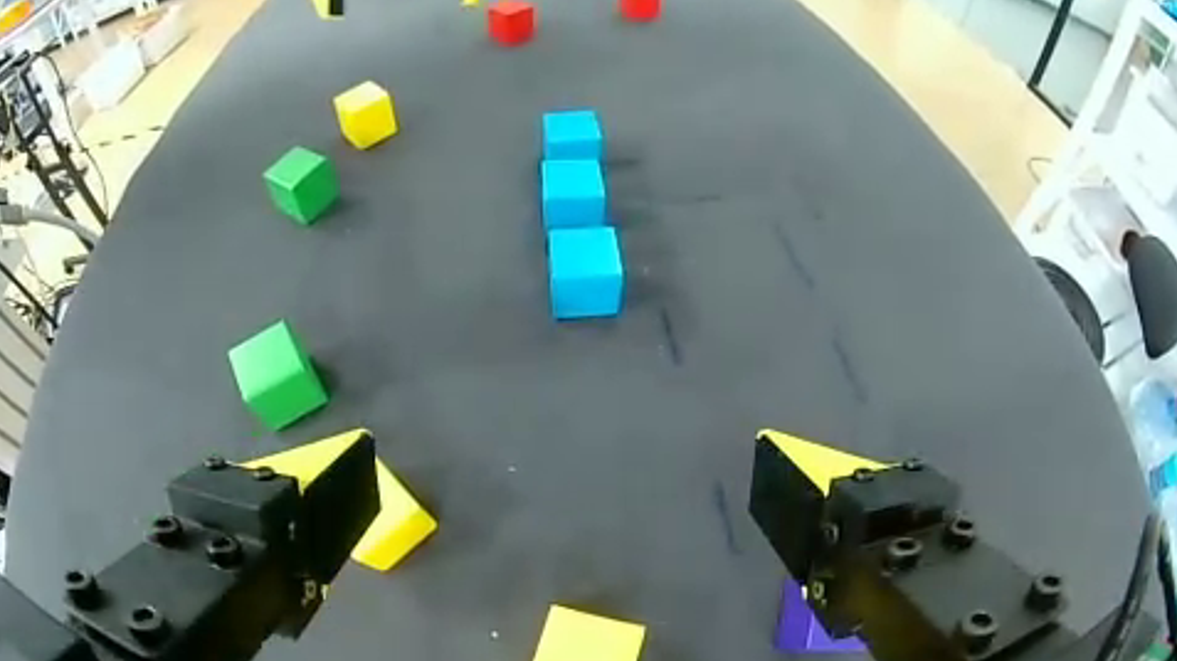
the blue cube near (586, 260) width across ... 3.0 cm
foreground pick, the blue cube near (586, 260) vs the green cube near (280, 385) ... The green cube
